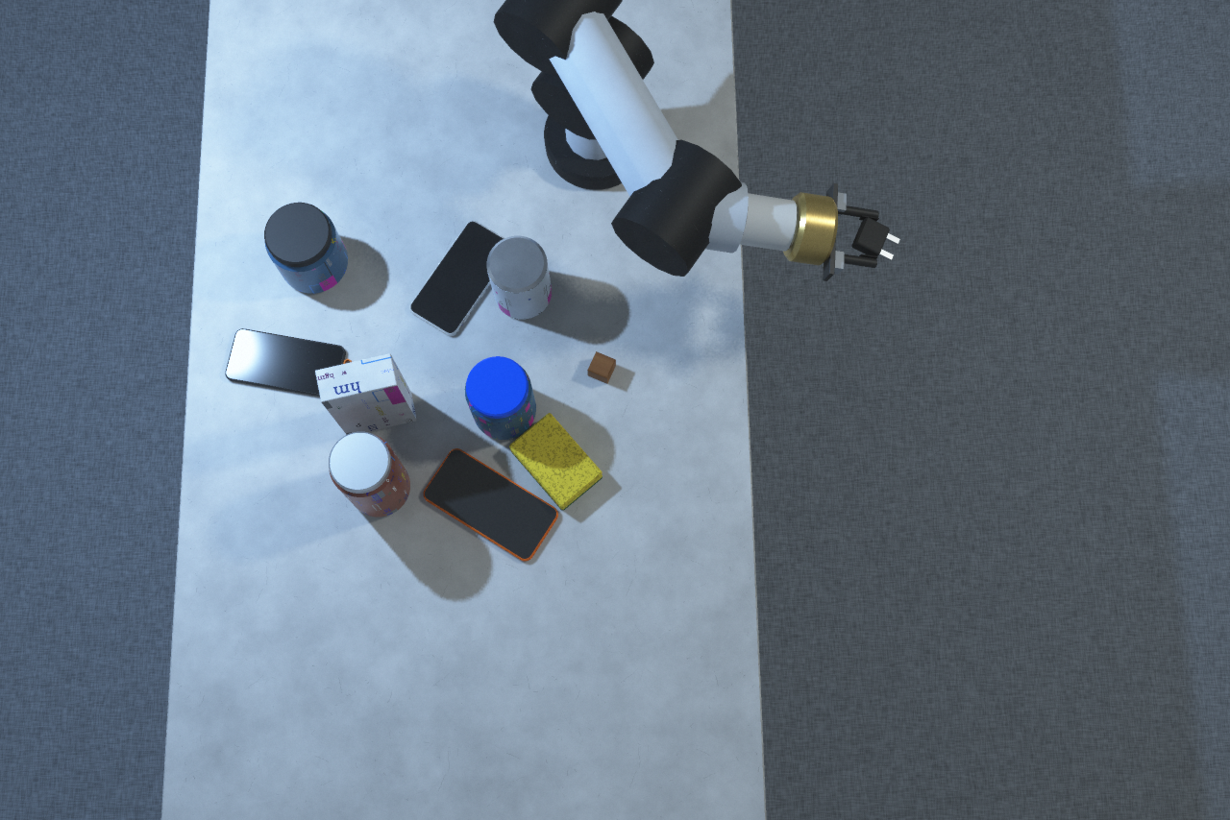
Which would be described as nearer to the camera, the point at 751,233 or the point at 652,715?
the point at 751,233

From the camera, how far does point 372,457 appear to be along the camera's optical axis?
1681 millimetres

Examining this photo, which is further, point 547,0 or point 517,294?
point 517,294

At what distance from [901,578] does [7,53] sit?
1903 mm

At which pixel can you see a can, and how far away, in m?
(519, 277), 1.776 m

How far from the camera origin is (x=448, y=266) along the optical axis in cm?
188.8

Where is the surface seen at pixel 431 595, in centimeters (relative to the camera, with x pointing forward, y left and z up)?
(178.8, 22.3, -22.7)

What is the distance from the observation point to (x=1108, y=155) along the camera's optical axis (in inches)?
105.10

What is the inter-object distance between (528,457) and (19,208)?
1.370m

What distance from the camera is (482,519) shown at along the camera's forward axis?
1.803 metres

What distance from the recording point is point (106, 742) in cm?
242.0

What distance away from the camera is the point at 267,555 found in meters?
1.803

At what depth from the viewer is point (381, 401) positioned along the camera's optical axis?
1732 mm

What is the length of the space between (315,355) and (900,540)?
43.74 inches

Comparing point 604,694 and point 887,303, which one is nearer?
point 604,694

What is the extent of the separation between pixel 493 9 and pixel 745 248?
2.608 ft

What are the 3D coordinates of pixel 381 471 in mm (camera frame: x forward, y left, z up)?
(1677, 268, -71)

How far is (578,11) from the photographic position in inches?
63.26
